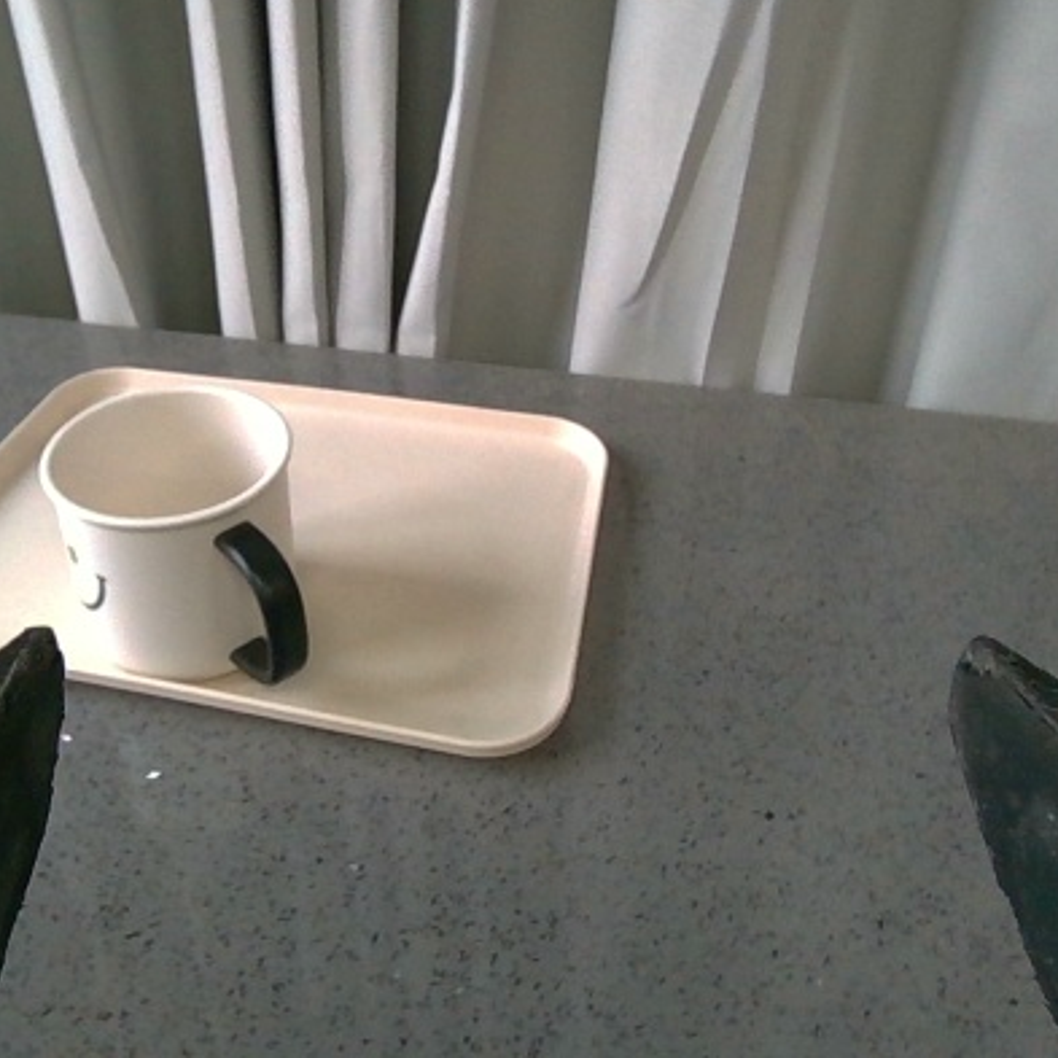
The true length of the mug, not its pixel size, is 11.9 centimetres.
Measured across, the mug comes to 8.3 centimetres.
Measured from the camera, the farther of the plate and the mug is the plate.
